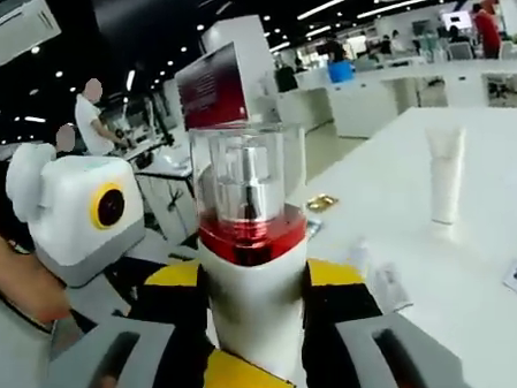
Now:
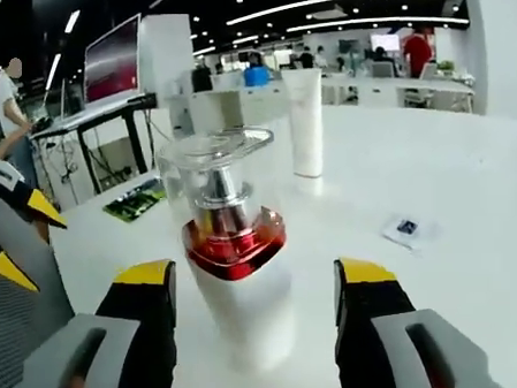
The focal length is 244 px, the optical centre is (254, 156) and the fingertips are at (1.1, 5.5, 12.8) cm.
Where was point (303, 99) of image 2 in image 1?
[449, 155]
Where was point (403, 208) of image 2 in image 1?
out of view
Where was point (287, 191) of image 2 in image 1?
[422, 235]
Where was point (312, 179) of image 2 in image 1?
[447, 225]
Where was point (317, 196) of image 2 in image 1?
[450, 242]
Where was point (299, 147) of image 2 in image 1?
[439, 195]
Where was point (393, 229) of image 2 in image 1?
[511, 276]
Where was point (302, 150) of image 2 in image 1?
[442, 197]
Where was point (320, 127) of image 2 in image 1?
[459, 175]
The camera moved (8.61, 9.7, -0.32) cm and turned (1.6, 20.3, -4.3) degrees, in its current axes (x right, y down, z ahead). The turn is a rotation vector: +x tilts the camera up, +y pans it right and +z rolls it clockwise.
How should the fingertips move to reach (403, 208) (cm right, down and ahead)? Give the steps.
In image 1: out of view, so can't triangulate
Estimated depth ~ 28.1 cm
Right of the camera ~ 20.3 cm
Down from the camera ~ 7.1 cm
From the fingertips = (right, down, depth) - fingertips = (20.3, 7.1, 28.1) - (1.1, 5.5, 12.8) = (19.2, 1.6, 15.3) cm
If I closed now, would that point be between the fingertips? no
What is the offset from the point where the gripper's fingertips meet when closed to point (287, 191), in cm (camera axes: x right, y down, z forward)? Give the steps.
In image 1: (422, 235)
Lens distortion: too large to triangulate
Estimated depth ~ 38.2 cm
Right of the camera = (x - centre x) * depth / focal length = (287 - 254) * 38.2 / 244 = 5.2 cm
Down from the camera = (y - centre y) * depth / focal length = (191 - 156) * 38.2 / 244 = 5.5 cm
From the fingertips = (right, down, depth) - fingertips = (5.2, 5.5, 38.2) - (1.1, 5.5, 12.8) = (4.1, 0.0, 25.4) cm
If I closed now, would that point be between the fingertips? no
